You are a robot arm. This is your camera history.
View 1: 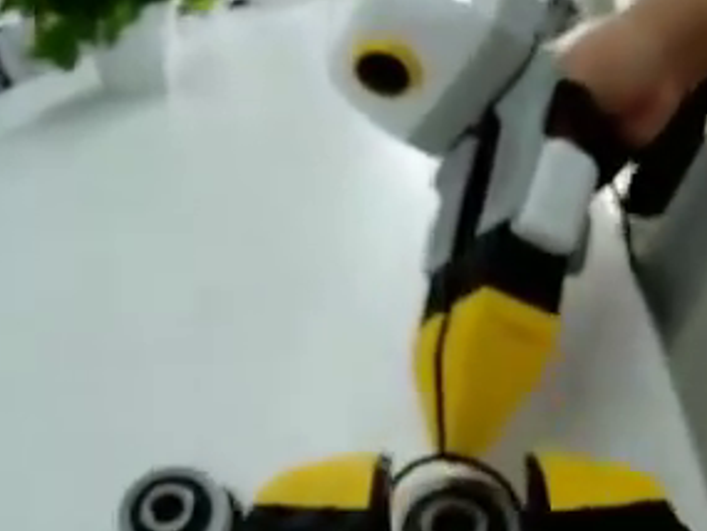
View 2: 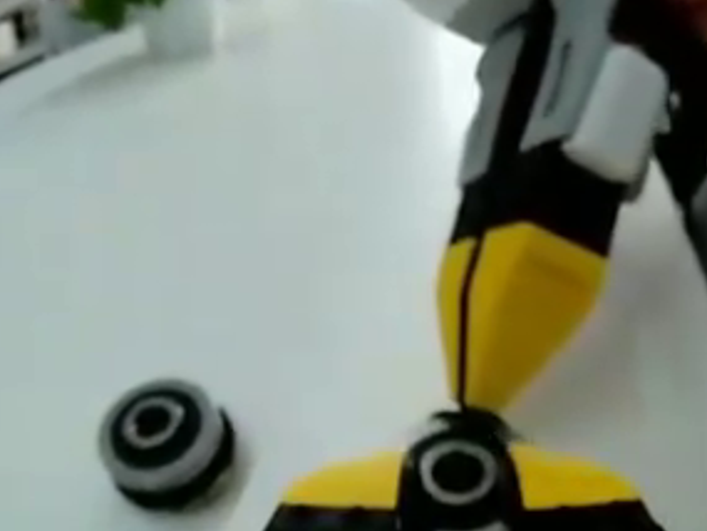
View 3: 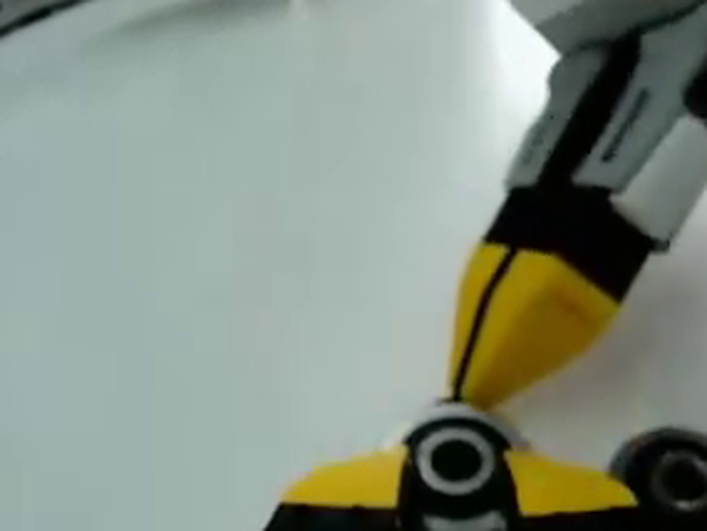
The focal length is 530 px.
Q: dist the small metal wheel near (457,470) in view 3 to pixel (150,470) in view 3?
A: approx. 3.8 inches
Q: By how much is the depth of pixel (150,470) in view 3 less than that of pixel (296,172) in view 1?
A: 10.4 inches
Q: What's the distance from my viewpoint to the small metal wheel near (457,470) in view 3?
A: approx. 4.7 inches
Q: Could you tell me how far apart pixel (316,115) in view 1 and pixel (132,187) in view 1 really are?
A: approx. 8.1 inches
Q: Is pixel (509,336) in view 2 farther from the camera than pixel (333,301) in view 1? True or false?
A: false
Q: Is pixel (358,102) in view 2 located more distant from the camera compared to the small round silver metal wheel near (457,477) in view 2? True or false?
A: true
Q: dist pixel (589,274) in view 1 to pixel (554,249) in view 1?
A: approx. 5.2 inches
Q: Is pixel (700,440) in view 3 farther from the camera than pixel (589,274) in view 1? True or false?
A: false
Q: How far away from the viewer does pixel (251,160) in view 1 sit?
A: approx. 17.6 inches
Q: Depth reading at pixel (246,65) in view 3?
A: approx. 17.8 inches
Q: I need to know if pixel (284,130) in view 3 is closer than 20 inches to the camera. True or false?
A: true
